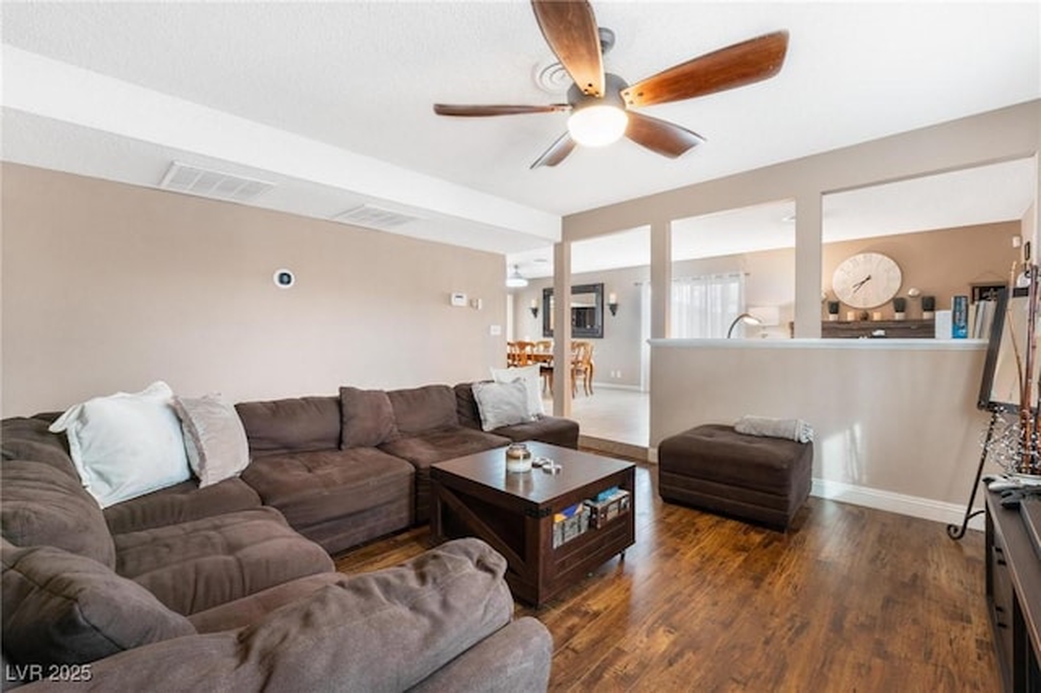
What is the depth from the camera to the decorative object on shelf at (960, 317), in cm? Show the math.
Edges: (960, 295), (960, 339)
Actual size parallel to the image plane ≈ 29.4 cm
Size in the image = 339 − 295 = 44 px
Focal length ≈ 450 px
Distance from the camera = focal length × actual size / size in the image = 450 × 29.4 / 44 = 300.7 cm
